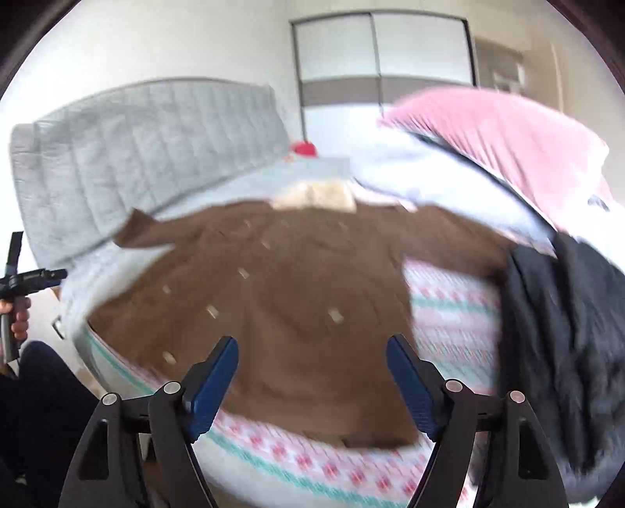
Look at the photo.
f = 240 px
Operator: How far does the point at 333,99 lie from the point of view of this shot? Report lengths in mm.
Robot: 1979 millimetres
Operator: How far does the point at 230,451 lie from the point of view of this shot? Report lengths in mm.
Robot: 206 millimetres
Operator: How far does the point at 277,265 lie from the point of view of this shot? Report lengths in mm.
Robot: 463 millimetres
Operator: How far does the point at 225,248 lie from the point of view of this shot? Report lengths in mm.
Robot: 540 millimetres
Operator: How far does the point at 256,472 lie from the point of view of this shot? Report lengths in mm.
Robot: 187 millimetres
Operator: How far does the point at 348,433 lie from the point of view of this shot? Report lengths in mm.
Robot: 214 millimetres
